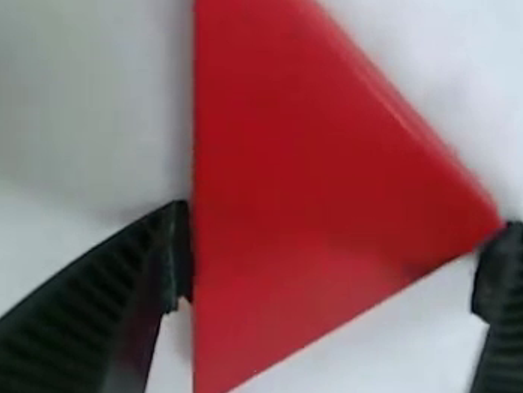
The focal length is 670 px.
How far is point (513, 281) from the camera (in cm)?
10.2
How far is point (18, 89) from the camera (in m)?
0.112
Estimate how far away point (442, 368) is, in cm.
13.2
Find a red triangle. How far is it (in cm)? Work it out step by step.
Location: (333, 198)
Endpoints: (195, 146), (444, 146)
Size in the image = 444 - 195 = 249 px
Actual size ~ 4.0 cm
Depth = focal length * actual size / size in the image = 670 * 4.0 / 249 = 10.8 cm
